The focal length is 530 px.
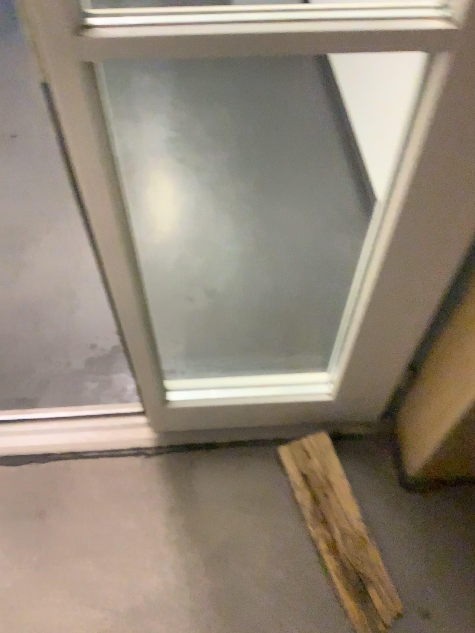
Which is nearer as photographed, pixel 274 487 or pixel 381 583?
pixel 381 583

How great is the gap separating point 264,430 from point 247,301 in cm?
40

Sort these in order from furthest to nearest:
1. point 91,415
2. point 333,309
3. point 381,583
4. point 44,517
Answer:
point 333,309 → point 91,415 → point 44,517 → point 381,583

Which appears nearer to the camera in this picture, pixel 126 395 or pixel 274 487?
pixel 274 487

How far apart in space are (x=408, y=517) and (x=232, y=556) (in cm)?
38

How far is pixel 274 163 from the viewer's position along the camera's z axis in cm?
185

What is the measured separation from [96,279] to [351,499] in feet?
3.04

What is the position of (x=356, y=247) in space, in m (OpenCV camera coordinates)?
(0.36, -0.19, 1.61)

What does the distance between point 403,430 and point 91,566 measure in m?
0.71

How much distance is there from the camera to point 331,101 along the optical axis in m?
1.95

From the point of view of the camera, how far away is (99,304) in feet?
5.02

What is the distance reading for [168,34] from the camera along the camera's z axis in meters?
0.55

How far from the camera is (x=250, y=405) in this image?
1141 millimetres

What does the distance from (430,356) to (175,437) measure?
0.60m

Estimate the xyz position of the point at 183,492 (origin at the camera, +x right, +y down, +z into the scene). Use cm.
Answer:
(-12, 40, 117)

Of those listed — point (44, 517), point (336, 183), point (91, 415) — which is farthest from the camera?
point (336, 183)

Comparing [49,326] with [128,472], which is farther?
[49,326]

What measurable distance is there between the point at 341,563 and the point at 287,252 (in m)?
0.87

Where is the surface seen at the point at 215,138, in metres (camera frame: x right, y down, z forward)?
(-0.08, -0.62, 1.92)

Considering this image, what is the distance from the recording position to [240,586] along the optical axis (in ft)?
3.48

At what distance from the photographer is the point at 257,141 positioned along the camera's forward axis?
192 cm

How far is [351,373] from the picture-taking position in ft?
3.63

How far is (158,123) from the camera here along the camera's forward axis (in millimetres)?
1937
